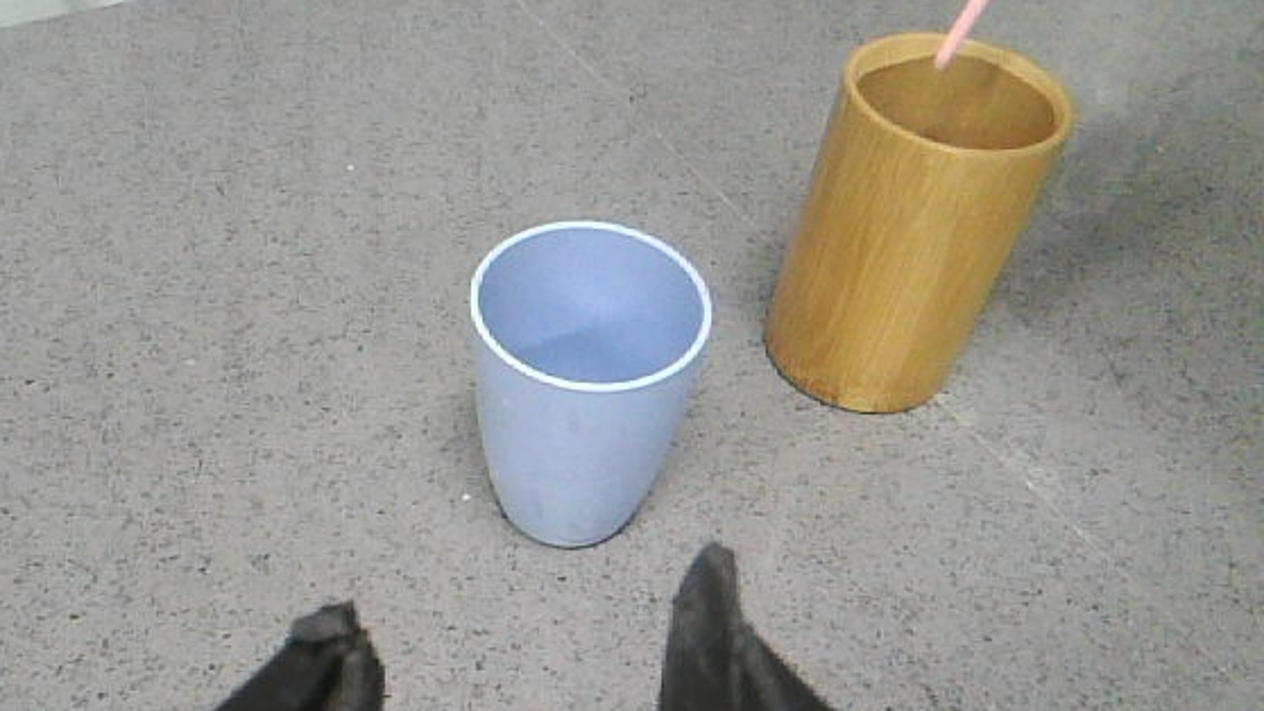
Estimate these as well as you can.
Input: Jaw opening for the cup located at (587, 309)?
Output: about 6.9 centimetres
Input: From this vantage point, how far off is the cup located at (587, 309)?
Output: about 40.4 centimetres
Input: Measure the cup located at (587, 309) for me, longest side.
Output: about 11.8 centimetres
